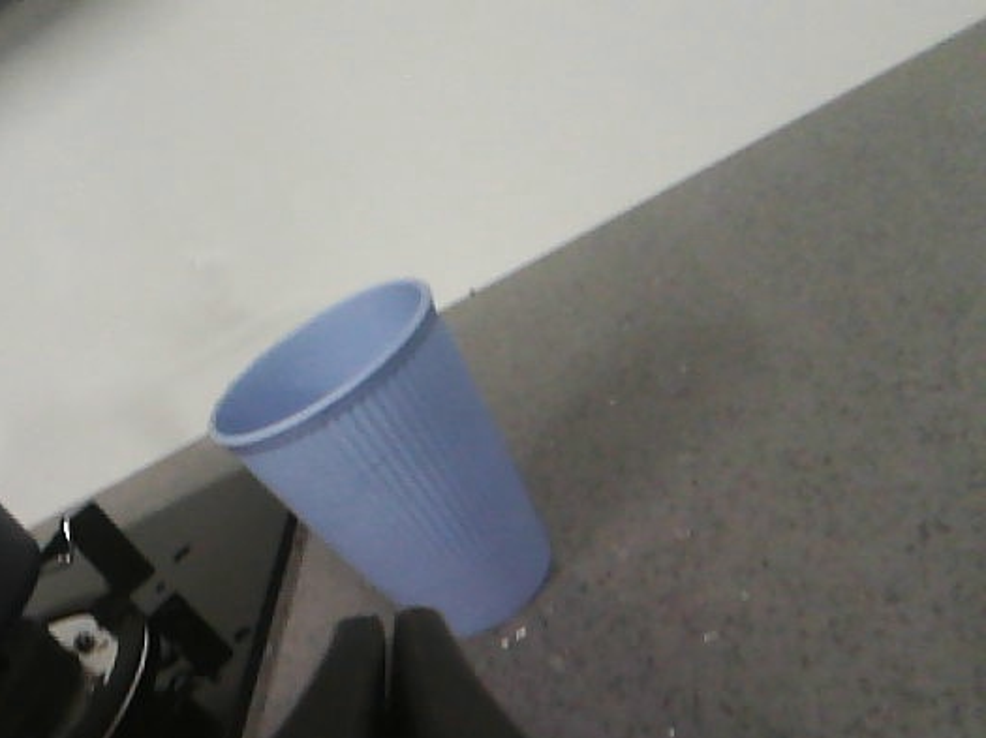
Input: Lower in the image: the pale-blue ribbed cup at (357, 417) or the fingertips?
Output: the fingertips
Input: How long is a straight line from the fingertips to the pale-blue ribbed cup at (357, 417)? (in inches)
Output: about 5.6in
